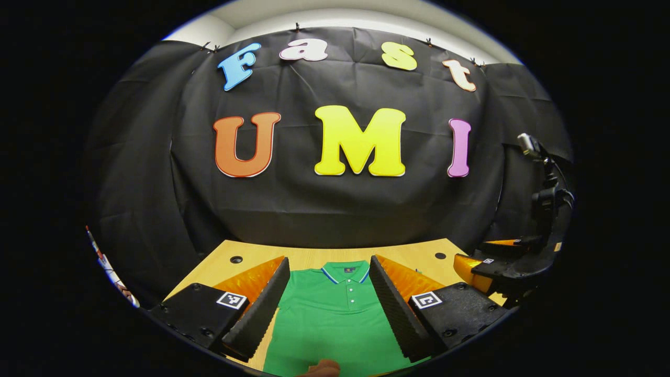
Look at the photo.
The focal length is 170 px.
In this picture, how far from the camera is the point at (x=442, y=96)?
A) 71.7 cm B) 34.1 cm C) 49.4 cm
C

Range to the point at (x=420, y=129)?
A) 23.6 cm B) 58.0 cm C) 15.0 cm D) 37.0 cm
B

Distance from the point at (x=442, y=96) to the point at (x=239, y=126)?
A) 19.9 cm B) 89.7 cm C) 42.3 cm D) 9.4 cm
B

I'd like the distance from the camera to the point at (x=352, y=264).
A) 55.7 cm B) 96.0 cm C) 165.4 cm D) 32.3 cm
A

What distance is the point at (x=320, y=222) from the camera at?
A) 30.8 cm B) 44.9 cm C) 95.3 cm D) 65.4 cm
D

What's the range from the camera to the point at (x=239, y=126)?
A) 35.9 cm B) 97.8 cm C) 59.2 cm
C

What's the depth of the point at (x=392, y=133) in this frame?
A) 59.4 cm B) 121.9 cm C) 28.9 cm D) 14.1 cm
A

